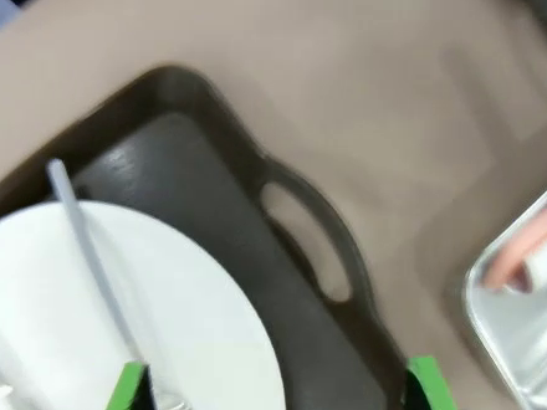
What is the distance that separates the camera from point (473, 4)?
317 millimetres

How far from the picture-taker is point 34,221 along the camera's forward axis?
256mm

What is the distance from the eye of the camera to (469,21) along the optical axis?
1.031 ft

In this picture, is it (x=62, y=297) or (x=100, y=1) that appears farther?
(x=100, y=1)

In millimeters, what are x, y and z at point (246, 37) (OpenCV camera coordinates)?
(-19, -119, 305)

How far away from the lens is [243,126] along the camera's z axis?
0.270 m

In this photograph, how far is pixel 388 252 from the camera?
0.283 metres

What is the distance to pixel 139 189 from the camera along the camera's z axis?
28.1 centimetres

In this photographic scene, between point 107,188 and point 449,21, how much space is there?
27.8 centimetres

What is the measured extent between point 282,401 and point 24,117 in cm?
26.4

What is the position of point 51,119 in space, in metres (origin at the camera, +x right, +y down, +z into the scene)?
(-0.157, -0.063, 0.292)

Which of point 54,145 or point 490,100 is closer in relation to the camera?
point 54,145

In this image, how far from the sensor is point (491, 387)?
27.0 cm

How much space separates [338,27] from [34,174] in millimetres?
231

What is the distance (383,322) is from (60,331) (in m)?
0.205

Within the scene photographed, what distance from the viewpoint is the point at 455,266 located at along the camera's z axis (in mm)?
282

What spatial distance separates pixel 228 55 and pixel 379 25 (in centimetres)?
11.3

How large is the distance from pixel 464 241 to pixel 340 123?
11.5 centimetres

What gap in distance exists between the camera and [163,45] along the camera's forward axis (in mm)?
302

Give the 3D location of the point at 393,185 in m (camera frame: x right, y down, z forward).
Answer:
(0.079, -0.013, 0.290)
